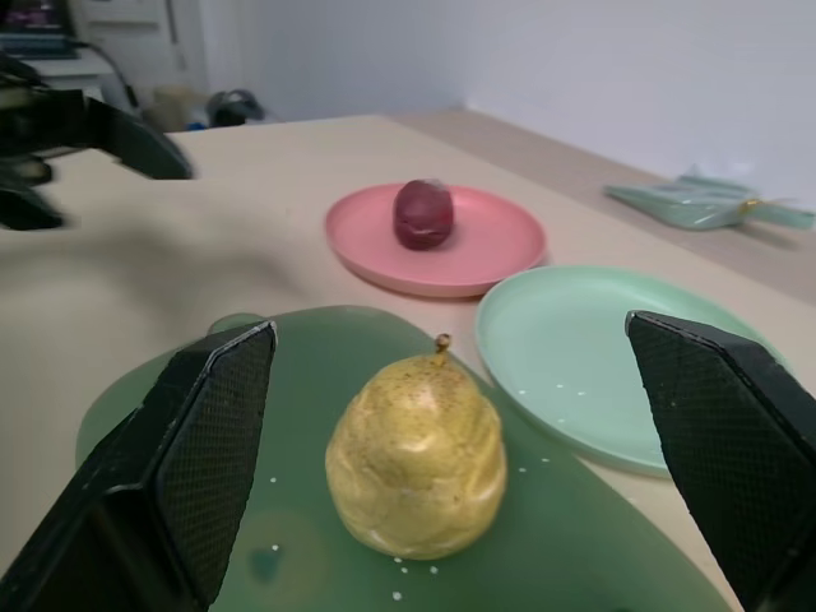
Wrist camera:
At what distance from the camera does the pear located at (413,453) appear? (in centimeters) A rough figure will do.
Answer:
18
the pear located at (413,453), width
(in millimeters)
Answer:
73
